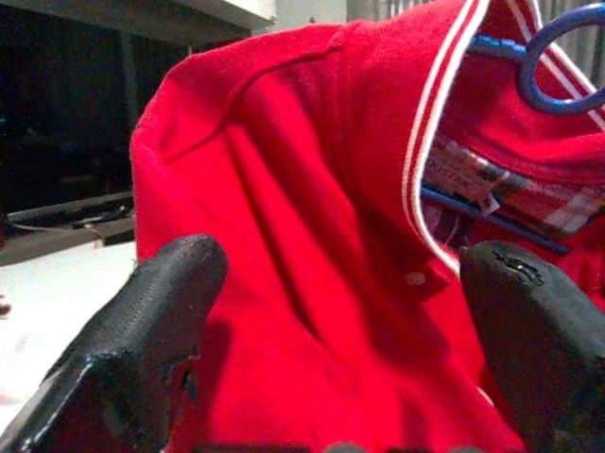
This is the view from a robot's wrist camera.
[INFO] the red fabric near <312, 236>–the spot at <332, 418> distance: 65 millimeters
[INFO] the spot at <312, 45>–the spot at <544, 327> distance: 130 millimeters
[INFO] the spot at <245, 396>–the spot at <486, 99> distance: 150 millimeters
